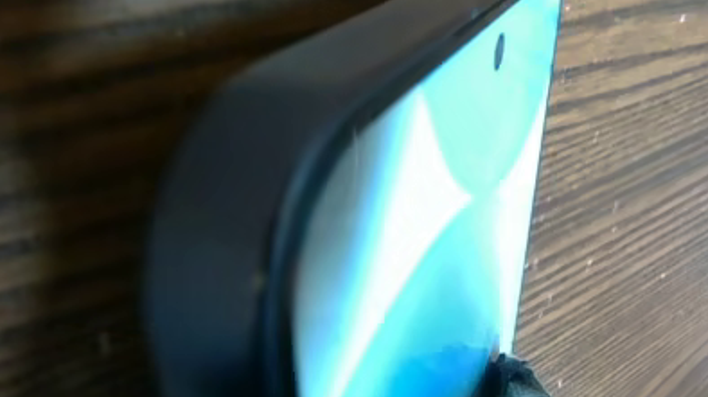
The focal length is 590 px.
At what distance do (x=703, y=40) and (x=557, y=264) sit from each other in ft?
0.186

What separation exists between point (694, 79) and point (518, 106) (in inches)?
2.68

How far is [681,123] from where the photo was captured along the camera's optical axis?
12.8 cm

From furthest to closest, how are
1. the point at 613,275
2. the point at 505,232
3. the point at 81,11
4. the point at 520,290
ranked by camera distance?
1. the point at 613,275
2. the point at 520,290
3. the point at 505,232
4. the point at 81,11

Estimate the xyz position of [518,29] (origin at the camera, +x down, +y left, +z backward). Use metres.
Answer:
(-0.022, -0.021, -0.075)

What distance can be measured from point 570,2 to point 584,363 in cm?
10.0

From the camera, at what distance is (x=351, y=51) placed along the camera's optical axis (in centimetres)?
6.4

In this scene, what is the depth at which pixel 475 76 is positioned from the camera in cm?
6.8

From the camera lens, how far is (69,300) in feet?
0.222

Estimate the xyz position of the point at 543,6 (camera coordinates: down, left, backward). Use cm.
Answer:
(-2.6, -2.6, -7.8)

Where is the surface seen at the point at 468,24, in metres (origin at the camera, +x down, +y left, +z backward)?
(-0.020, -0.013, -0.066)

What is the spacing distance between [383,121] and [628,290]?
4.68 inches

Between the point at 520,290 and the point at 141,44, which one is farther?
the point at 520,290

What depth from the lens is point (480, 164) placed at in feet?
0.246

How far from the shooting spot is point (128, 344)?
0.074 m

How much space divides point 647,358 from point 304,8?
0.536 ft

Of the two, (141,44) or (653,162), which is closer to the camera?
(141,44)

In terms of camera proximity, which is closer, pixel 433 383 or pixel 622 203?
pixel 433 383

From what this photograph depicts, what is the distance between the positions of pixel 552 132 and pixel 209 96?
2.51 inches

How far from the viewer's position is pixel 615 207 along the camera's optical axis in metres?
0.127

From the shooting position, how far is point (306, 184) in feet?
0.175

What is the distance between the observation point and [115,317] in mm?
72

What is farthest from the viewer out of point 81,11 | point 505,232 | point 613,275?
point 613,275
